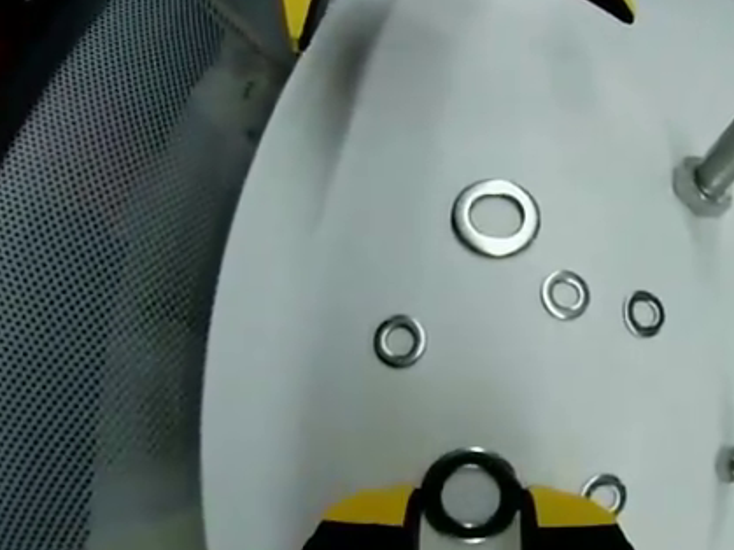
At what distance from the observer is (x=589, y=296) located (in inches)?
4.77

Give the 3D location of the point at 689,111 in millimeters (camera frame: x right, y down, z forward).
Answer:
(177, -109, 142)

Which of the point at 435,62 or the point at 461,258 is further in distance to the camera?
the point at 435,62

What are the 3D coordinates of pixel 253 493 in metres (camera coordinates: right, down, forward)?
(-0.051, 0.084, 0.128)

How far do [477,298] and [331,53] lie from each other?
0.188 m

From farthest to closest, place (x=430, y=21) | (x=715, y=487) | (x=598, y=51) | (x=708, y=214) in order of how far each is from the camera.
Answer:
(x=430, y=21)
(x=598, y=51)
(x=708, y=214)
(x=715, y=487)

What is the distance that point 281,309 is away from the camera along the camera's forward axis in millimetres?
151

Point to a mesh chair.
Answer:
(77, 251)

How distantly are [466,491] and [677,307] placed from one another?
0.365 feet

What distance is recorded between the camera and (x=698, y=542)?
0.072 metres

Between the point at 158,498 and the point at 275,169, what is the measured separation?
170 millimetres

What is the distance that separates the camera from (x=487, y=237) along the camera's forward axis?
13.9 centimetres

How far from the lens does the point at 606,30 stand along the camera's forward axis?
0.589ft

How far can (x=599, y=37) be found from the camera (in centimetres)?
17.7

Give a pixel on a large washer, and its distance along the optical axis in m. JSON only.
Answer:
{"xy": [470, 458], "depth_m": 0.111}

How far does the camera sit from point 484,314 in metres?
0.130

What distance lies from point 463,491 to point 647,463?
71mm

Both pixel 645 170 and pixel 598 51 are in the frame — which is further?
pixel 598 51

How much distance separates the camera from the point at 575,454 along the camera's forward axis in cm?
10.3
